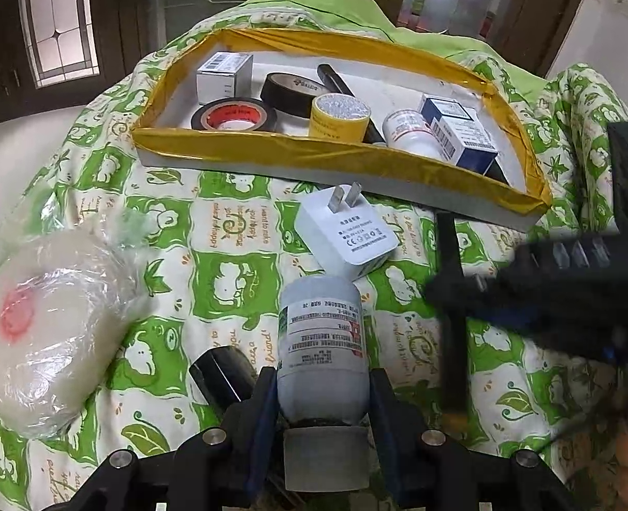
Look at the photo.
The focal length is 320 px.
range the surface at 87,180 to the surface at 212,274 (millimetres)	116
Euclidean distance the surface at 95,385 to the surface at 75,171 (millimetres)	148
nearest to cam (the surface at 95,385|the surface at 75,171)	surface at 95,385
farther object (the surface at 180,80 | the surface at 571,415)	surface at 180,80
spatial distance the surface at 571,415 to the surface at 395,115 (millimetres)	237
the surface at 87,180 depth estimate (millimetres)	166
